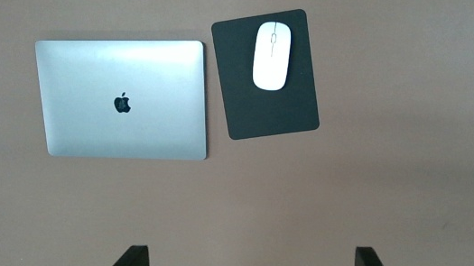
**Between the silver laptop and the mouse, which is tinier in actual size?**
The mouse

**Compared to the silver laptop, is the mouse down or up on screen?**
Up

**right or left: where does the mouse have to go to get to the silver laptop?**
Left

